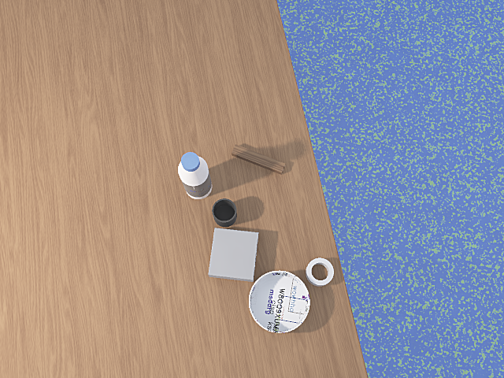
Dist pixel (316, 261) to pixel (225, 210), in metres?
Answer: 0.19 m
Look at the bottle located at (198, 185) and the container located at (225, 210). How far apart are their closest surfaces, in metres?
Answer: 0.03 m
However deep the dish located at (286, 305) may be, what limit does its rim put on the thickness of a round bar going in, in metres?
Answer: 0.10 m
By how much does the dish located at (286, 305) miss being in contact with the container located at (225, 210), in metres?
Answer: 0.11 m
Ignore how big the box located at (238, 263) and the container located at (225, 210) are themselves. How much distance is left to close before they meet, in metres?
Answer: 0.01 m
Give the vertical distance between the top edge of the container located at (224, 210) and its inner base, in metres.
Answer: 0.03 m
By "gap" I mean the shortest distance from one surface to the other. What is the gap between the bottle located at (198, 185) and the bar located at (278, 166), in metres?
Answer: 0.06 m
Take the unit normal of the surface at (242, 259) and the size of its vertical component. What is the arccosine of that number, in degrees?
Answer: 0 degrees
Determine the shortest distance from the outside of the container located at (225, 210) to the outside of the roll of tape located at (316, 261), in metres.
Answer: 0.16 m
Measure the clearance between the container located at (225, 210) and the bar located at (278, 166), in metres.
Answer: 0.09 m
